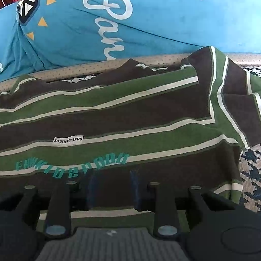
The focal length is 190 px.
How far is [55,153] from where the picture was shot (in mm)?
206

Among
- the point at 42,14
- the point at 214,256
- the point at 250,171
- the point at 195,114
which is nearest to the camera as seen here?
the point at 214,256

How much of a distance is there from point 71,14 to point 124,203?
315mm

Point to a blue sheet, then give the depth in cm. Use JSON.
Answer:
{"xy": [134, 16], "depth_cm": 28.5}

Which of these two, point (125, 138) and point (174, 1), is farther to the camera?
point (174, 1)

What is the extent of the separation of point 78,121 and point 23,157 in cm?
8.5

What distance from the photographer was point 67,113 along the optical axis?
24.1 centimetres

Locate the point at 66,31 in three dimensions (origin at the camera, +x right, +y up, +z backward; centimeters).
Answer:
(-11.3, 18.2, -30.0)

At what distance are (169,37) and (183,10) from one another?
0.189ft

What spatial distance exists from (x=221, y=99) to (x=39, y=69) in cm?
32.8

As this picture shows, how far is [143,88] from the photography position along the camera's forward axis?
23.7 cm

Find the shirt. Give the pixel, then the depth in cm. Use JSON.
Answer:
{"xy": [98, 118], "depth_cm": 22.9}

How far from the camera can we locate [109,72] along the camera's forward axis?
269 millimetres

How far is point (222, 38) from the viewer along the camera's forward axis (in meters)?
0.294

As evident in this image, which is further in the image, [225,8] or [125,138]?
[225,8]

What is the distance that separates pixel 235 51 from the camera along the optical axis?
0.302 m

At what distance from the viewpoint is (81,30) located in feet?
0.982

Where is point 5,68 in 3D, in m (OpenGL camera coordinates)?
(-0.273, 0.139, -0.338)

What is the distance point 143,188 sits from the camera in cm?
9.7
